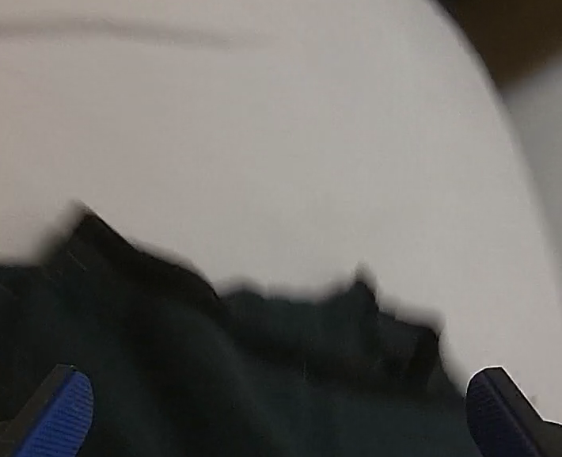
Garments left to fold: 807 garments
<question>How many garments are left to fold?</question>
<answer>There are 807 garments left to fold.</answer>
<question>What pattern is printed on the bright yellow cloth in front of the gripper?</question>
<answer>The cloth in front of the gripper is not bright yellow but very dark, and no printed pattern is visible on it.</answer>
<question>what's the real distance the dark garment near [245, 453] to pixel [549, 131]
Use cm. Leave out the unit.</question>
<answer>237.5</answer>
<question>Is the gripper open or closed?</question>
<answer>It is open.</answer>
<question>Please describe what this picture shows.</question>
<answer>The picture is a blurry close view of a crumpled dark cloth lying on a pale surface, with the tips of a gripper visible at the lower left and lower right edges.</answer>
